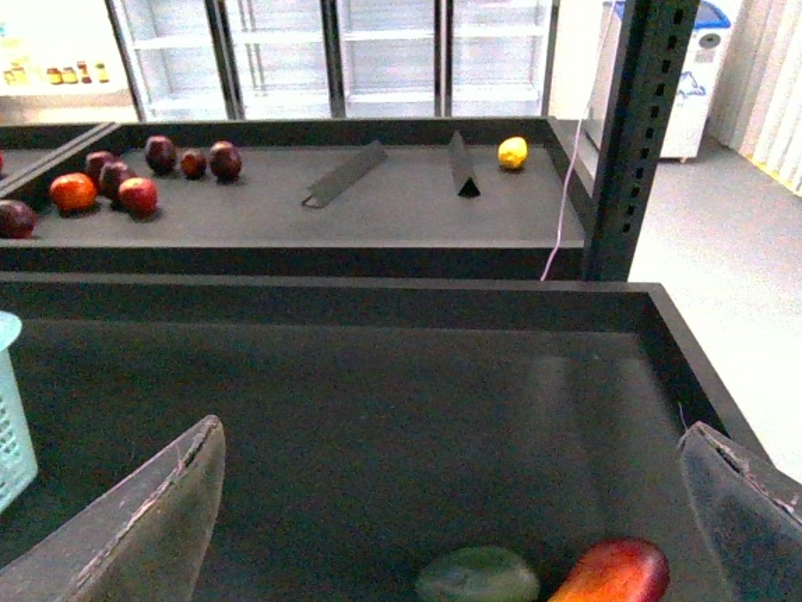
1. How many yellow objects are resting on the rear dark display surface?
There is one yellow object on the rear dark display surface.
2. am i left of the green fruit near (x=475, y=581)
yep
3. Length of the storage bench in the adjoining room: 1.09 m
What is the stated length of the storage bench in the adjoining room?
The stated length of the storage bench is 1.09 m.
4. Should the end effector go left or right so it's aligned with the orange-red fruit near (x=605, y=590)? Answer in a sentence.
With respect to the fingers, the orange-red fruit near (x=605, y=590) is located on the right.
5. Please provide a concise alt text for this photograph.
A gripper is positioned above a dark display stand with scattered produce, with glass-fronted shelving in the background.
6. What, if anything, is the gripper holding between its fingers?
The gripper is not holding anything.
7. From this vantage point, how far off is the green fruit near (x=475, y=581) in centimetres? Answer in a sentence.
In camera coordinates, the green fruit near (x=475, y=581) has a depth of 46.0 cm.
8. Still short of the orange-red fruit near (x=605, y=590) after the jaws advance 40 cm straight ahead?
nope
